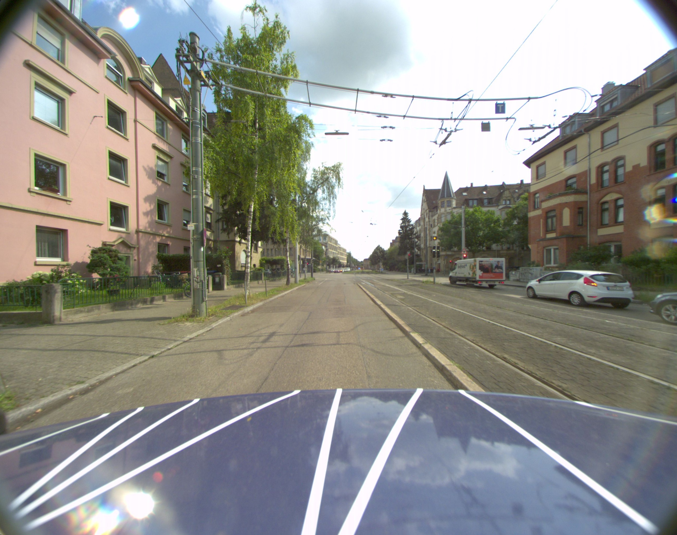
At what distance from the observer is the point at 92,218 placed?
12948 mm

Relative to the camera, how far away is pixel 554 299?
10832 millimetres

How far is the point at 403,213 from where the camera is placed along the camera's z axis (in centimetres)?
7858

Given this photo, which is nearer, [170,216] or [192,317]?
[192,317]

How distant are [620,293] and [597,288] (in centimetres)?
72

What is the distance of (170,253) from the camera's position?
61.5 ft

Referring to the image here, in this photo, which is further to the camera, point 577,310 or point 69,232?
point 69,232

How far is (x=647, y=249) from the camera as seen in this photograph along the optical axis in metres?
16.7

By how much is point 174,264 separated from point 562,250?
110 feet

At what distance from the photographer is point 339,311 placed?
911 cm

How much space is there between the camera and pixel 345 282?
2504 cm

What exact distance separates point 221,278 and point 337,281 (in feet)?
46.1

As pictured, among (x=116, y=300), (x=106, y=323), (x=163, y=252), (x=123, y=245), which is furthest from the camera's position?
(x=163, y=252)

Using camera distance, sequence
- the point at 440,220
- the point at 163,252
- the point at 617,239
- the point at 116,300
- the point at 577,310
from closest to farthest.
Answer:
the point at 577,310, the point at 116,300, the point at 163,252, the point at 617,239, the point at 440,220

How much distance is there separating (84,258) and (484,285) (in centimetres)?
2733

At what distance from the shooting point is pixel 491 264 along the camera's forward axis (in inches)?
682

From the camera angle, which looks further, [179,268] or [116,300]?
[179,268]

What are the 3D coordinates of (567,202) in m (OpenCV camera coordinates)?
(21.93, -6.53, 22.88)

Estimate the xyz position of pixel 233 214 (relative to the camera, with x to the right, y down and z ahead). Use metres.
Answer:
(-9.47, -4.91, 21.11)

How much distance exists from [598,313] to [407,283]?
1468cm

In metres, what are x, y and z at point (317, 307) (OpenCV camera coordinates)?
(-0.96, 1.60, 10.16)

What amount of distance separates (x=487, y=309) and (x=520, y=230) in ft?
164

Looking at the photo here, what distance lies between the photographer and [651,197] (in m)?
18.0
